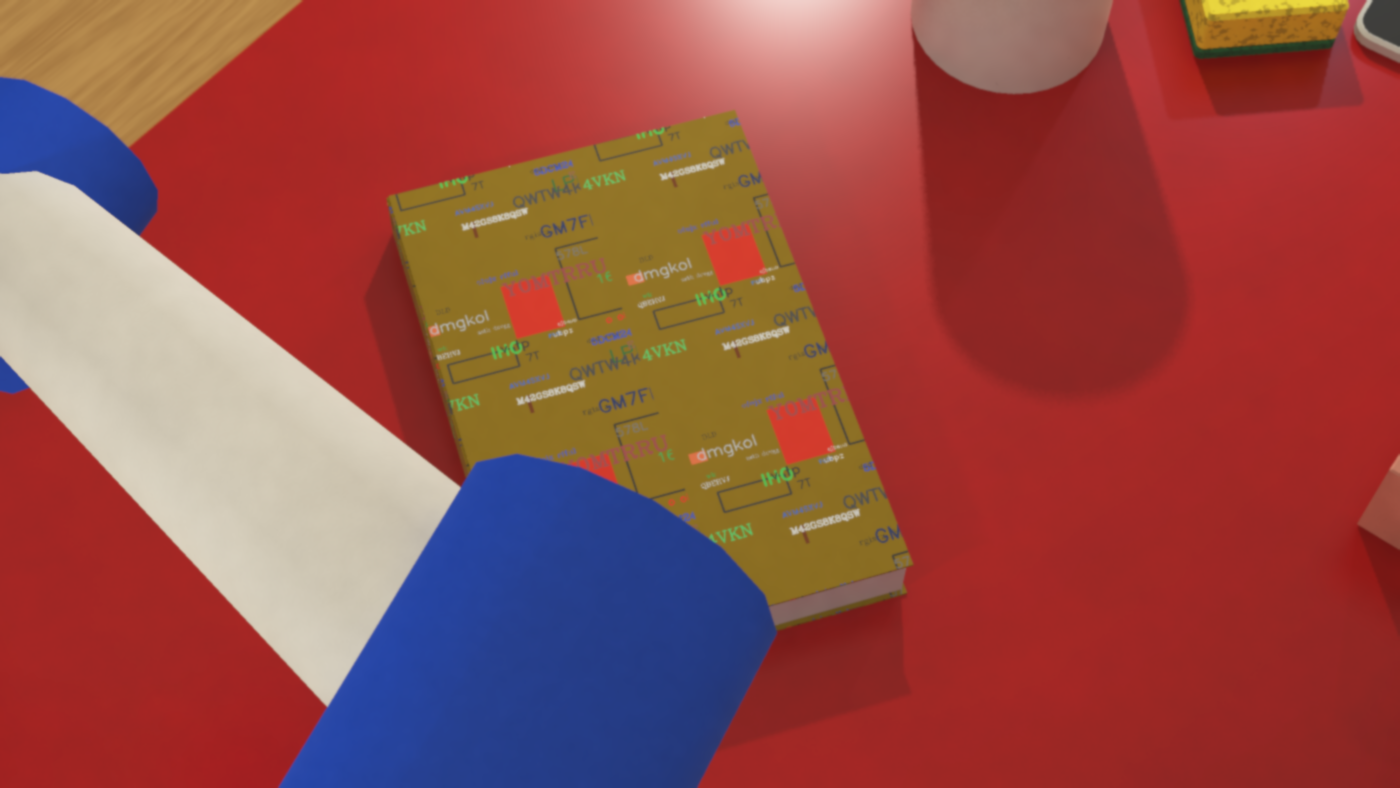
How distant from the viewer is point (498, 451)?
877 mm

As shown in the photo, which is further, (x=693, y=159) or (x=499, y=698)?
(x=693, y=159)

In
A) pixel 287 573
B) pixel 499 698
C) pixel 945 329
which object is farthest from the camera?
pixel 945 329

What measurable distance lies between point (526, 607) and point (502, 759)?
0.085 feet

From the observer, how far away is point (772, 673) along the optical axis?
0.864m

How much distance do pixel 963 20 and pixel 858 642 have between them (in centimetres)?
26.6

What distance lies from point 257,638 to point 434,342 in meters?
0.130

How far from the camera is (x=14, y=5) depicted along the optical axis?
6.740ft

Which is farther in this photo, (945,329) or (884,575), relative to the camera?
(945,329)

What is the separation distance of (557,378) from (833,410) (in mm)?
105

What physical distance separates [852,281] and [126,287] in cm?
44.2

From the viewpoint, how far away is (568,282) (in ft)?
2.996

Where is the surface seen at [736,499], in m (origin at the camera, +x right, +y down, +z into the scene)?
(0.013, 0.039, 0.869)

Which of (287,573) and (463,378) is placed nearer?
(287,573)

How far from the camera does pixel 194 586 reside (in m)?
0.877

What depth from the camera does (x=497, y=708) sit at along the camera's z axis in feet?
1.209

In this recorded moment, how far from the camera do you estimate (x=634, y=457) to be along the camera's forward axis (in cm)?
87.7

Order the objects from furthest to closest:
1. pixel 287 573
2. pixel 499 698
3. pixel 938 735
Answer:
pixel 938 735
pixel 287 573
pixel 499 698

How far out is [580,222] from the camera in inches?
36.48

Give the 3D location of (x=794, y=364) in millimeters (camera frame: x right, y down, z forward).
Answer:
(36, -11, 897)

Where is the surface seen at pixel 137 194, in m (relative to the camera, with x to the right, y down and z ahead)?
(-0.161, -0.057, 0.671)

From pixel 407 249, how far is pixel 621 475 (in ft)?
0.428

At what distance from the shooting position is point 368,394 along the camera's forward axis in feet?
3.011
